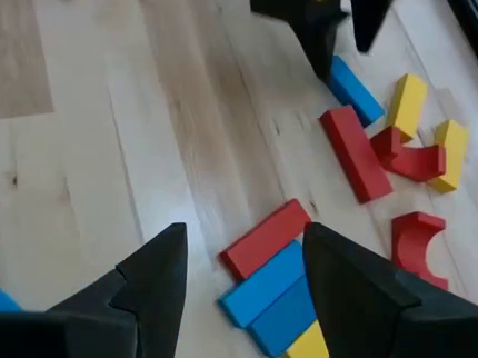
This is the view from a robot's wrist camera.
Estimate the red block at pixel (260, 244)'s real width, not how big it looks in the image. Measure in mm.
26 mm.
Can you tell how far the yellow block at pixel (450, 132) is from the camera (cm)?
36.4 cm.
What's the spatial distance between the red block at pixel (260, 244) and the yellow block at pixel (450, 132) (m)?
0.248 m.
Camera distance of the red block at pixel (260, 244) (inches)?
10.6 in.
